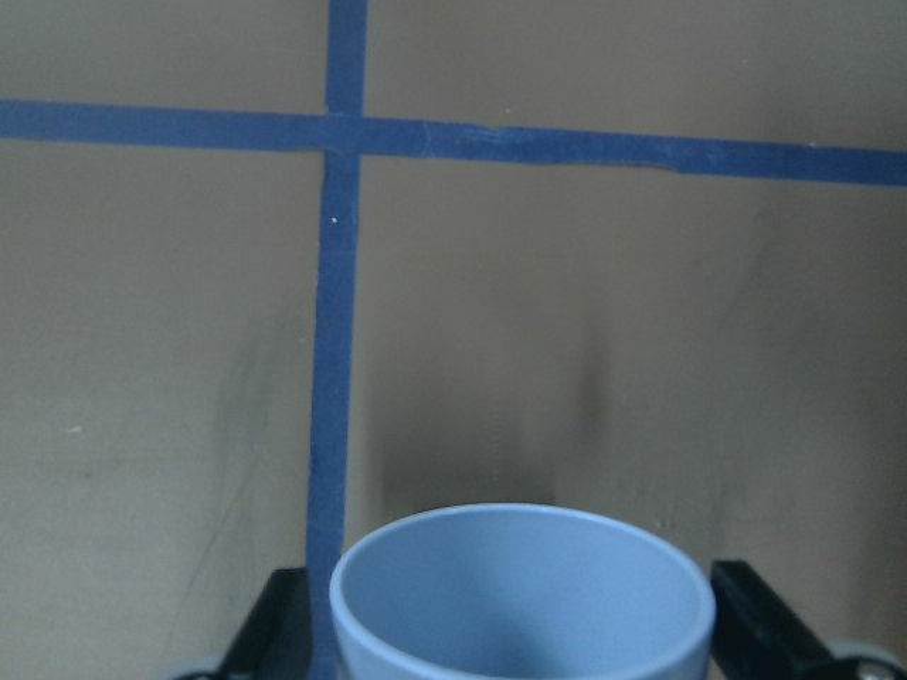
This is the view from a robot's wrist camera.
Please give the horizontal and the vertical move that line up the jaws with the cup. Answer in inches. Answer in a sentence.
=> Shift it 0.2 inches left and 0.3 inches down.
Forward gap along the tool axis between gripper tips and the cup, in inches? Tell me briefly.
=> About 0.4 inches along the axis.
